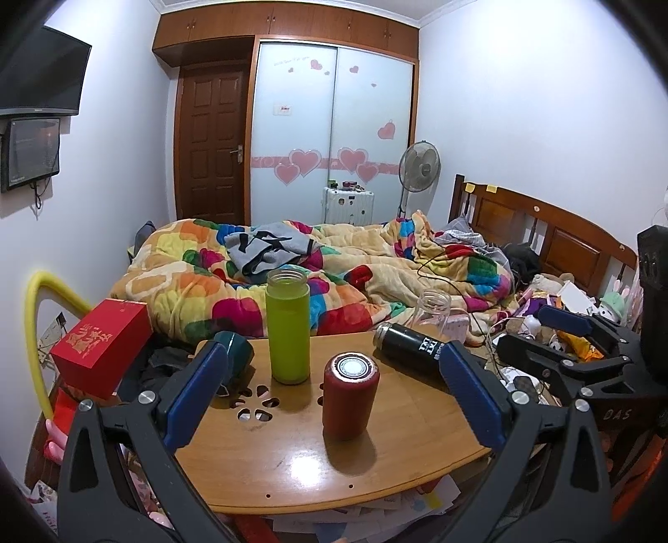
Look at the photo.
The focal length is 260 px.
Operator: Find the round wooden table. Give the pixel, then the depth in centimeters. Answer in JSON.
Robot: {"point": [292, 468], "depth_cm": 25}
Operator: how much deeper in the frame is the spot at (259, 151) than the dark teal cup located at (238, 353)
(Unit: centimeters) No need to be exact. Answer in JSON.
Robot: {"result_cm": 165}
Operator: Does this frame include the black flask? Answer in JSON.
Robot: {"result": true}
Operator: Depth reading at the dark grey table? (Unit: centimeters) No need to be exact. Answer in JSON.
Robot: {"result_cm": null}
Operator: When you look at this photo, can you tell me which of the two, the spot at (133, 228) or the spot at (270, 326), is positioned farther away from the camera that took it? Answer in JSON.
Robot: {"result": "spot at (133, 228)"}
Operator: Find the depth of the spot at (377, 234). (Unit: centimeters) No need to be exact. Answer in JSON.
Robot: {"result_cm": 126}
